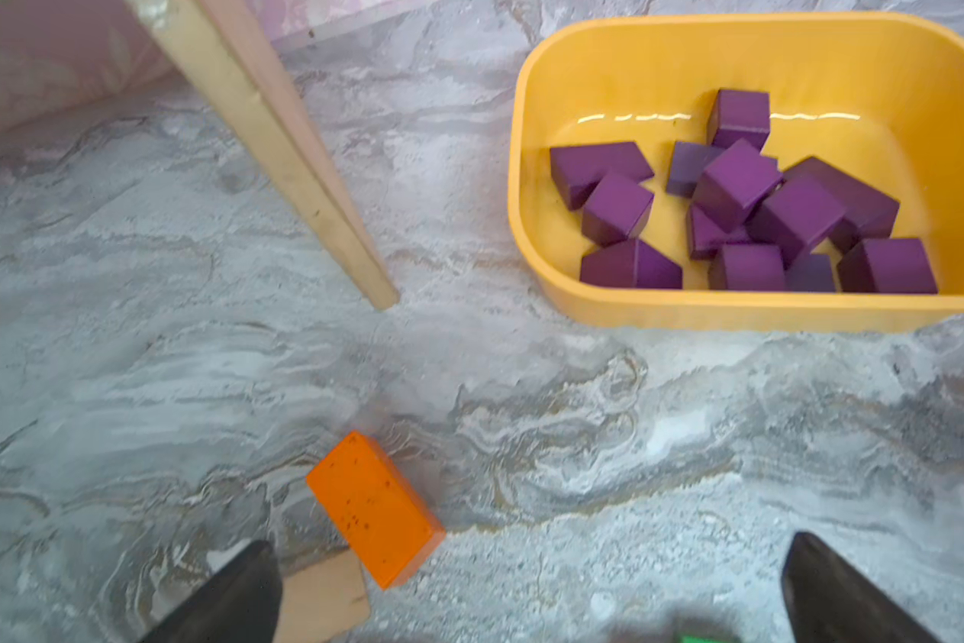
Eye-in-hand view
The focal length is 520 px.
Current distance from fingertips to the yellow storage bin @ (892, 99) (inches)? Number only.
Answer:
13.2
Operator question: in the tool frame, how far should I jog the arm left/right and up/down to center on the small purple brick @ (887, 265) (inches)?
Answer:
7.0 right / 1.0 down
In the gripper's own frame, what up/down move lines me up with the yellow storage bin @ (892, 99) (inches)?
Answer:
1.3 up
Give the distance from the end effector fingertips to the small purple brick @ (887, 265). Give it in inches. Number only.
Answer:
9.6
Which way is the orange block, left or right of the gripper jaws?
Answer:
left
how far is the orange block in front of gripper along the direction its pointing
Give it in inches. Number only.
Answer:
3.5
